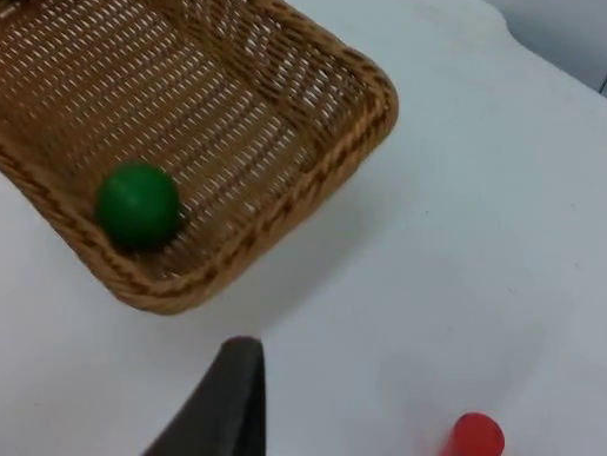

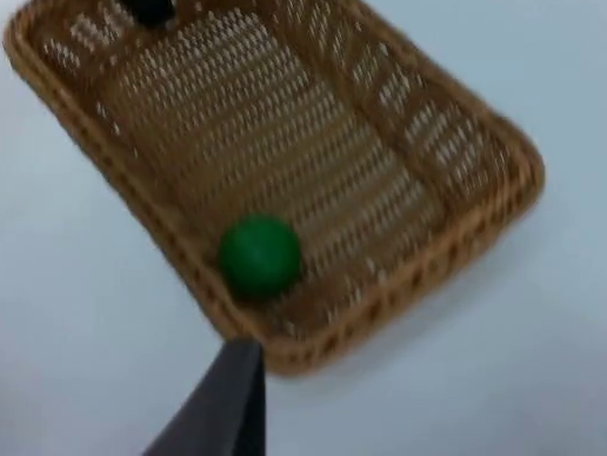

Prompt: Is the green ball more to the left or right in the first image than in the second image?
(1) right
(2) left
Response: 2

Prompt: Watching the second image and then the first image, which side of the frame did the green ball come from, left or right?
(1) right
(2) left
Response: 1

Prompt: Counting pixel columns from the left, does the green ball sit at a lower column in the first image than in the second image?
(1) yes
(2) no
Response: 1

